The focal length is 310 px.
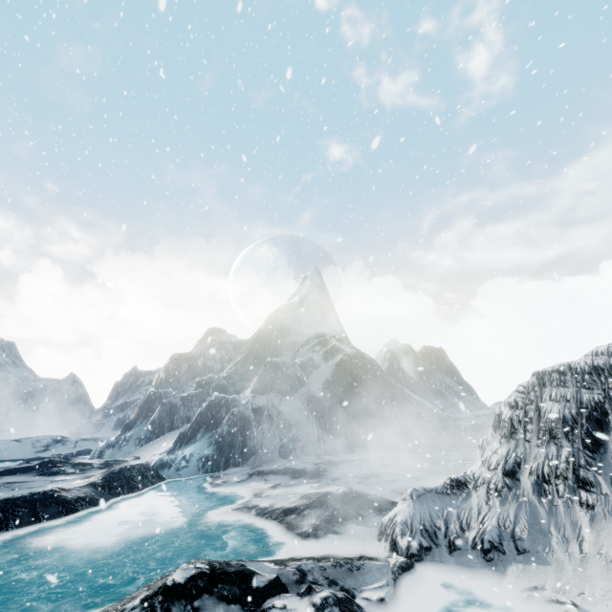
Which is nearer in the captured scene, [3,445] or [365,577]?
[365,577]

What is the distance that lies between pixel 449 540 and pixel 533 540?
183 cm

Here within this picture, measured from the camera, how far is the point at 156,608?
4953 millimetres

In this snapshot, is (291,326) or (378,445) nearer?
(378,445)

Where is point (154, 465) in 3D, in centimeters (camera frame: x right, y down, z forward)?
(-1047, 1100, 2114)

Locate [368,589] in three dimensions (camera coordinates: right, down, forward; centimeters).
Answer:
(129, 585, 631)

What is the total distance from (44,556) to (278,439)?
18.6 m

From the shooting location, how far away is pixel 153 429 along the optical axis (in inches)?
1336

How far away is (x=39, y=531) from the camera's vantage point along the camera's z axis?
462 inches

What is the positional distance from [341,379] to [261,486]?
1785 cm

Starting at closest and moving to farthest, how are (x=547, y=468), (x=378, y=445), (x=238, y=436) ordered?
(x=547, y=468), (x=238, y=436), (x=378, y=445)

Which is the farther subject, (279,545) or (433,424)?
(433,424)

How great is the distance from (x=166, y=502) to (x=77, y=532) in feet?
14.8

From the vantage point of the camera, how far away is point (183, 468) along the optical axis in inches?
861

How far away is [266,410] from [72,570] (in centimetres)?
2226

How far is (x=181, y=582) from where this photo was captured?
5.45 m

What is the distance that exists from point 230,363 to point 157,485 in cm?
3510

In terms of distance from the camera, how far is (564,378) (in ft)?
31.9

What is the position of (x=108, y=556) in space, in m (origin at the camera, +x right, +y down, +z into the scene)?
(-6.11, 7.74, 9.47)

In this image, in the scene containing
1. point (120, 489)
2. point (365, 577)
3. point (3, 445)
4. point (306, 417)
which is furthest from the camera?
point (3, 445)

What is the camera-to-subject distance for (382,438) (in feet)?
91.4

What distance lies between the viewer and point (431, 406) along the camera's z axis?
4066 centimetres

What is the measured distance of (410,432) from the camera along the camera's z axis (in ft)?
92.7
